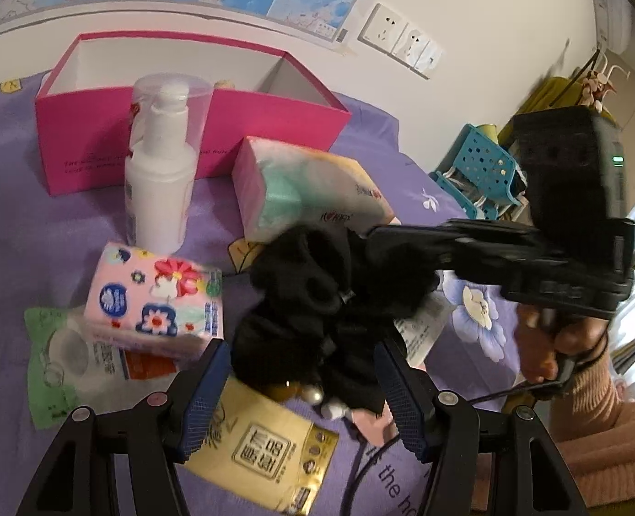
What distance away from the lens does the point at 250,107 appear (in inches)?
7.84

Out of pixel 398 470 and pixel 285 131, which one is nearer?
pixel 398 470

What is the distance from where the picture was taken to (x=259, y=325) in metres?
0.134

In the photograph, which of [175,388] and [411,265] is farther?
[411,265]

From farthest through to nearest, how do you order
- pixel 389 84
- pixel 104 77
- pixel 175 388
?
pixel 389 84, pixel 104 77, pixel 175 388

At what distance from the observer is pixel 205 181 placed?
0.789 ft

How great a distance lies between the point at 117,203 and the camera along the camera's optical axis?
7.04 inches

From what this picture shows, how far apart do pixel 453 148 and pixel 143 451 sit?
3.423 ft

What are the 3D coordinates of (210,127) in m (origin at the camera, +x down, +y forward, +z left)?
(-0.106, 0.198, 0.084)

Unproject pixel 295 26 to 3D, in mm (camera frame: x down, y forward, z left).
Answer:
(-358, 325, 28)

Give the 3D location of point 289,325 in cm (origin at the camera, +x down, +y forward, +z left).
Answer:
(3.2, 13.1, 1.3)

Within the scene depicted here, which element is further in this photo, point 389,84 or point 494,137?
point 494,137

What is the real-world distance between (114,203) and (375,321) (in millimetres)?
209

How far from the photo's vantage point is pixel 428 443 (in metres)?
0.060

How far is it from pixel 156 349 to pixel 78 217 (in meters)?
0.130

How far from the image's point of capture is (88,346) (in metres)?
0.105

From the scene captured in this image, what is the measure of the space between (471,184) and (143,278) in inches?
38.65

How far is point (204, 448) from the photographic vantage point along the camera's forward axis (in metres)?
0.095

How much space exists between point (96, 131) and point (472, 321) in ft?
1.325

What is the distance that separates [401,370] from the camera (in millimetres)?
90

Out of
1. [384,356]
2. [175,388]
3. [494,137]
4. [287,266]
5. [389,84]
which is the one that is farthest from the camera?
[494,137]

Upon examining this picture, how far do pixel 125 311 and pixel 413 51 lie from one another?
25.36 inches

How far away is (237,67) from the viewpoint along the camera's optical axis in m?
0.305
